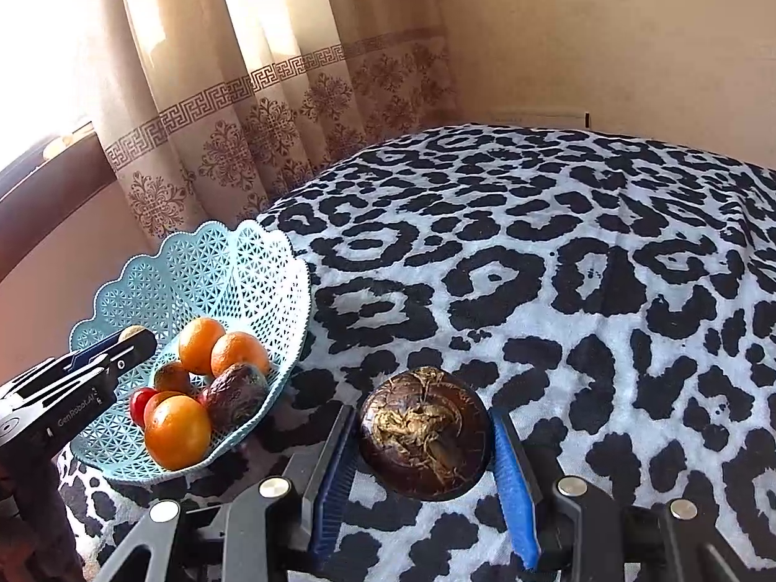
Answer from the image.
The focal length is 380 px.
To place the basket @ (242, 278) at the dark wrinkled fruit @ (425, 443), the robot would have to move it horizontally to the right in the image.
Along the image's vertical axis, the dark wrinkled fruit @ (425, 443) is displaced from the basket @ (242, 278) in this direction: down.
toward the basket @ (242, 278), the camera-relative depth direction for the dark wrinkled fruit @ (425, 443): farther
